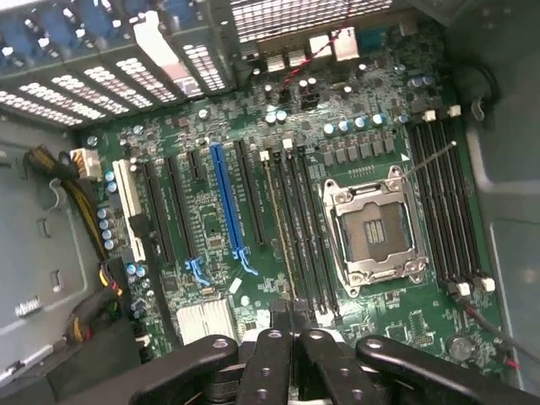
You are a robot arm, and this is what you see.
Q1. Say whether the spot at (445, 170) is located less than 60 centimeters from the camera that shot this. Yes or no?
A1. yes

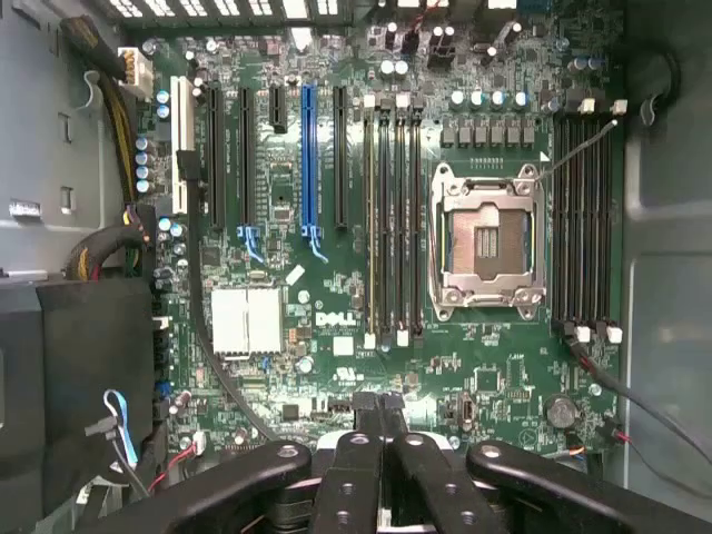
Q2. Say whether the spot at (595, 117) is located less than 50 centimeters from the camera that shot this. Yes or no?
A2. yes

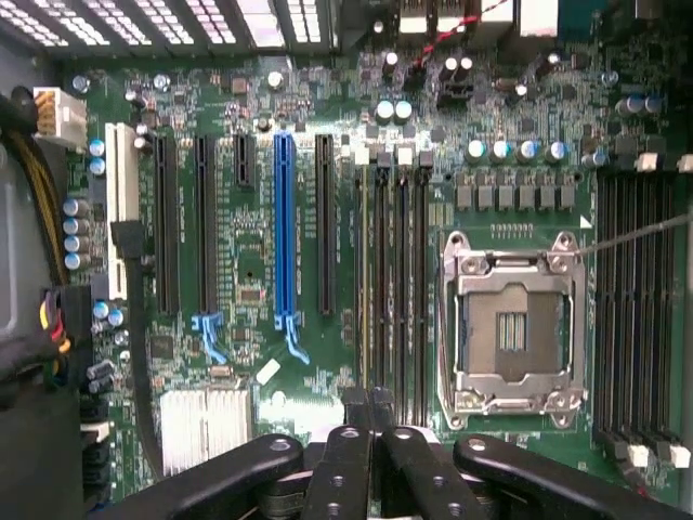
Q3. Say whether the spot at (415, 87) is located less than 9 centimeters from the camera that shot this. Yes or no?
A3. no

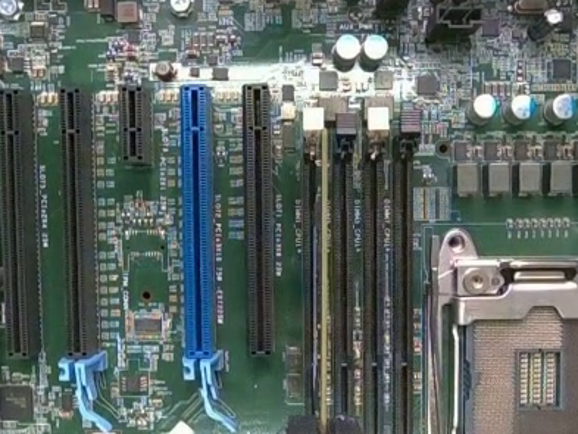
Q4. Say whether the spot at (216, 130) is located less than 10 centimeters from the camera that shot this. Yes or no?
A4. no

